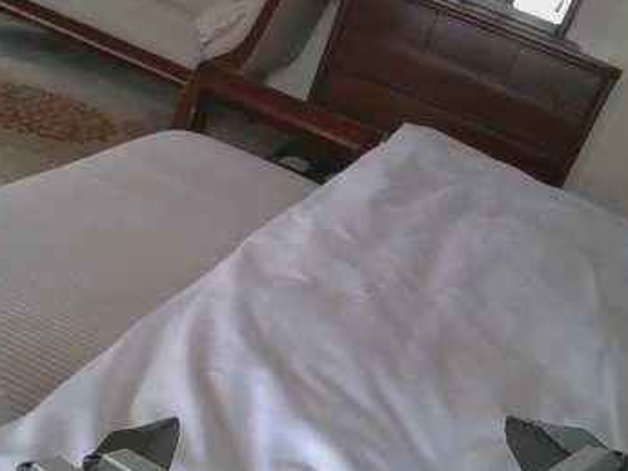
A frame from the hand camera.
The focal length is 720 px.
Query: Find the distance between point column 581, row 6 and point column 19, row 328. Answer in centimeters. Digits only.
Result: 309
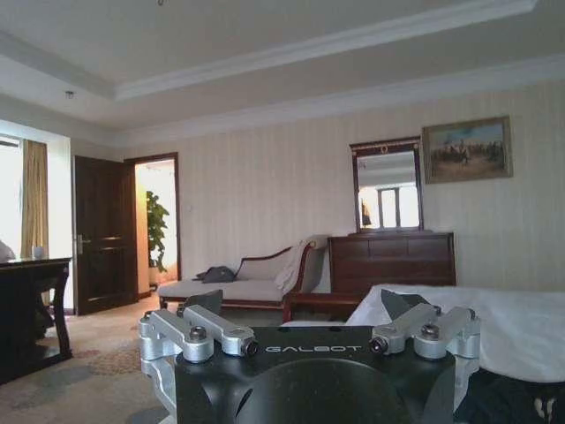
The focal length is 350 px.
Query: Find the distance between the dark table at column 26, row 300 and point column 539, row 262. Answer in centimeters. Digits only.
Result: 445
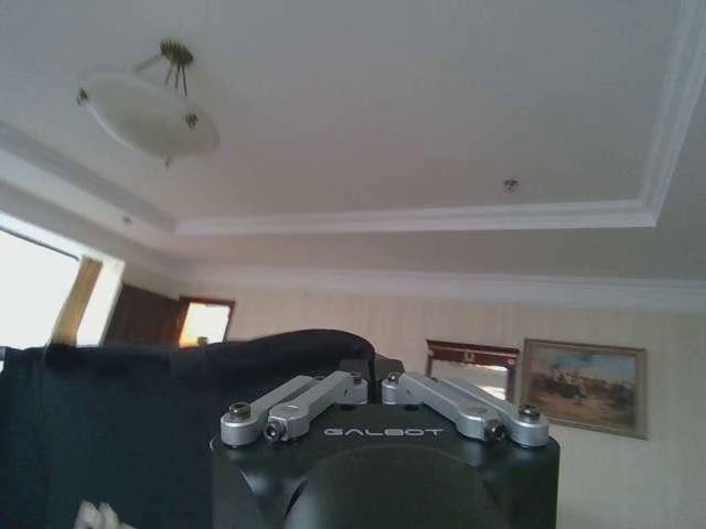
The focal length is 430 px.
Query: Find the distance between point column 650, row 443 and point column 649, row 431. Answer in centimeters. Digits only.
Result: 7
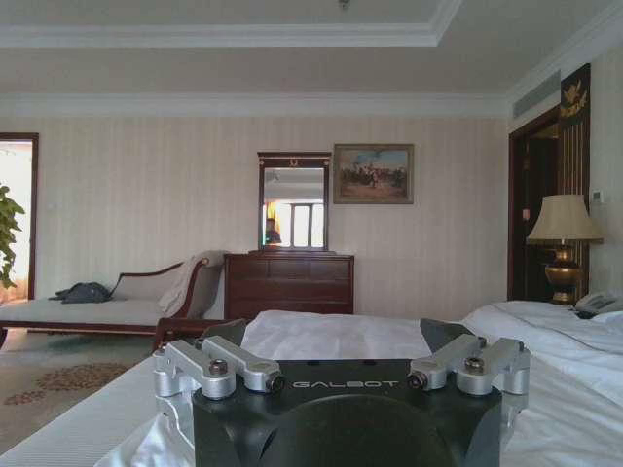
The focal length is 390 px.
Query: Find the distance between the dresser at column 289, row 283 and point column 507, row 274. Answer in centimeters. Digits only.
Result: 217
